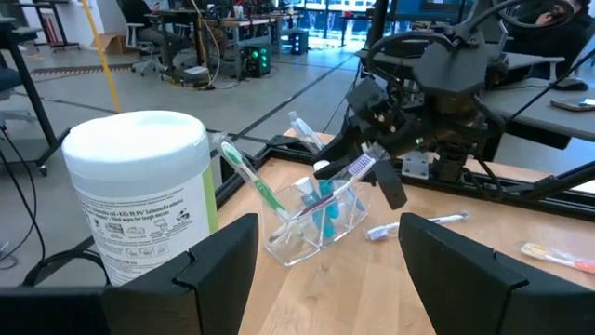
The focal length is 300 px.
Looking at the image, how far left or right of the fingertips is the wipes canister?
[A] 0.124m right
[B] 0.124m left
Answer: [B] 0.124m left
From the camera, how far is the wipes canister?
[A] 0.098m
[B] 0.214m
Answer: [B] 0.214m
